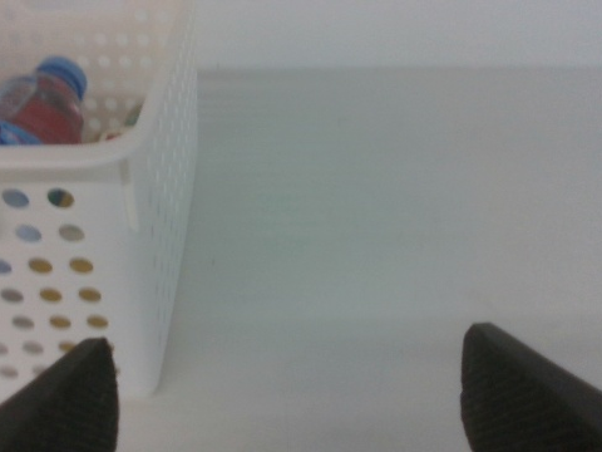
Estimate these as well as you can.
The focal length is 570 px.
Prompt: what is distance of the surface at (374, 119) to the camera
Response: The estimated depth of the surface at (374, 119) from the camera is 54.9 centimetres.

Prompt: How distant is the surface at (236, 205) from the surface at (405, 245)?
Response: The surface at (405, 245) and the surface at (236, 205) sit about 12.8 centimetres from each other.

Prompt: What's the spatial distance between the surface at (0, 123) and the surface at (356, 227)?
Response: The estimated distance from the surface at (356, 227) to the surface at (0, 123) is 23.2 centimetres.

Prompt: Measured from the camera, is the surface at (0, 123) farther than the surface at (454, 178)? Answer yes or no.
Response: no

